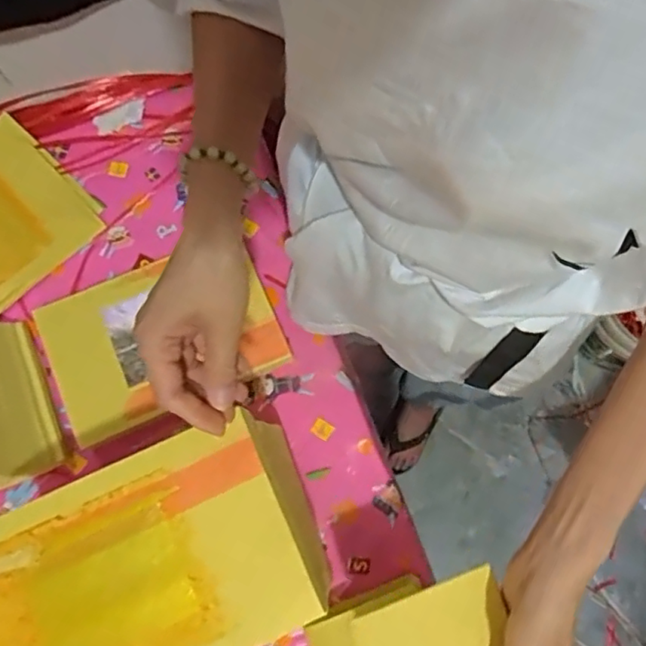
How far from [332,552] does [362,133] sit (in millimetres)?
426

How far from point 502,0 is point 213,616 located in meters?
0.408

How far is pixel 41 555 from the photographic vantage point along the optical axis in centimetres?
43.5

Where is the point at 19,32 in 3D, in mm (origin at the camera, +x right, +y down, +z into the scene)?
(-289, -281, 613)

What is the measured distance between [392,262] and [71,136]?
0.464 m

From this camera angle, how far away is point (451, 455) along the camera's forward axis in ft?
4.315

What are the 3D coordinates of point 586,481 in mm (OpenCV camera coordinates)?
(180, 108, 379)

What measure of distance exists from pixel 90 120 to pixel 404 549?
1.951 feet

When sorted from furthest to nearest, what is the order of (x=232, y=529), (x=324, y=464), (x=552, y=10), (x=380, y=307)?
(x=324, y=464) > (x=380, y=307) > (x=232, y=529) > (x=552, y=10)

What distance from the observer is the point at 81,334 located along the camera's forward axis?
2.059ft

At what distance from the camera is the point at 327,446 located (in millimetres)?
616

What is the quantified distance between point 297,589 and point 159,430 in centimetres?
26.7

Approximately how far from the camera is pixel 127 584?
1.396 feet

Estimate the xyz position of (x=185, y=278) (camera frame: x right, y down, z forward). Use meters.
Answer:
(-0.081, -0.027, 0.370)

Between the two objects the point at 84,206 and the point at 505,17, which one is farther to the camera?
the point at 84,206

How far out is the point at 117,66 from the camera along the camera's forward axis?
70.2 cm

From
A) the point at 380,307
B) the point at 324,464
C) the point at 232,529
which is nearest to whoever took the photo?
the point at 232,529

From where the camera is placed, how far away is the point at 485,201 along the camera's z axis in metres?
0.263

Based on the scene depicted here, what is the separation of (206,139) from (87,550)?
299mm

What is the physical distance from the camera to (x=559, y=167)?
0.226 m

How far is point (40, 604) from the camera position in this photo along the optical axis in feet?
1.405

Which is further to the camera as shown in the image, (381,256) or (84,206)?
(84,206)

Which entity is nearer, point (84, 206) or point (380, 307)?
point (380, 307)
